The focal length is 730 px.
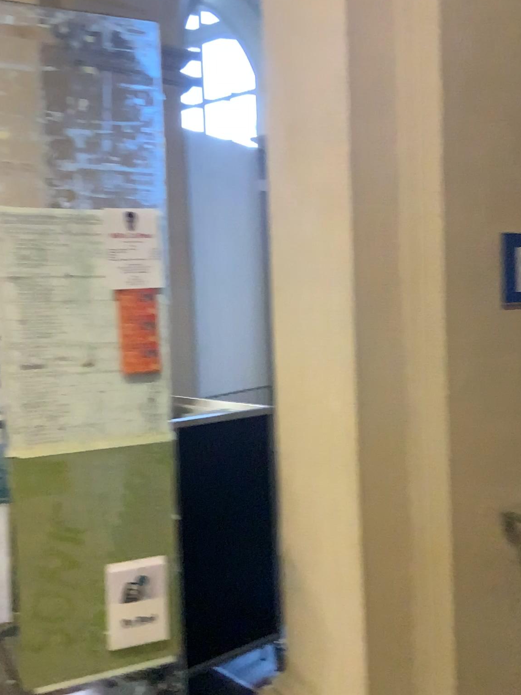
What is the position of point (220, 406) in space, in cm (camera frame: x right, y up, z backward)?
(-18, -27, -332)

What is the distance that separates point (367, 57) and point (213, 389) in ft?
7.39

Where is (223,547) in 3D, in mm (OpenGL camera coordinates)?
(-155, -835, -3053)

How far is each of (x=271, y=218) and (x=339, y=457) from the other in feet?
2.67

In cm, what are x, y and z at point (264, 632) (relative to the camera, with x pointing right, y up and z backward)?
(2, -124, -318)

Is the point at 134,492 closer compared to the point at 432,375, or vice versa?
the point at 134,492

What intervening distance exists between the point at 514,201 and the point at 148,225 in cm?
108

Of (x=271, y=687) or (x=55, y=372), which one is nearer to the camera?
(x=55, y=372)

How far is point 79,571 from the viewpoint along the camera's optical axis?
1.92m

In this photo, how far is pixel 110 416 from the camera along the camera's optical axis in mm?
1944

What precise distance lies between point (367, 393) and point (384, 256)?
1.35 ft

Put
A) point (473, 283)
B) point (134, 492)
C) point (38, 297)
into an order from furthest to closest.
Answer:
point (473, 283)
point (134, 492)
point (38, 297)

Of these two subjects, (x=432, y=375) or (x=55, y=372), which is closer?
(x=55, y=372)

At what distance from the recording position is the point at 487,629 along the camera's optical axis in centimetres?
216

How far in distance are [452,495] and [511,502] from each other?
0.70 feet

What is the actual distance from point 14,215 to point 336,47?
1095 mm

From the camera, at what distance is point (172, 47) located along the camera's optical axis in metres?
4.43

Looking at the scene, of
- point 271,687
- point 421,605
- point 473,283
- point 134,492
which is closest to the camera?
point 134,492

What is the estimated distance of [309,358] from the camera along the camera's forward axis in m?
2.43

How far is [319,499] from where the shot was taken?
8.00 feet

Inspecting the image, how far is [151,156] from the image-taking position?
6.33ft

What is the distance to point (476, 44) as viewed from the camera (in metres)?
2.08

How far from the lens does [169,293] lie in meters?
4.13
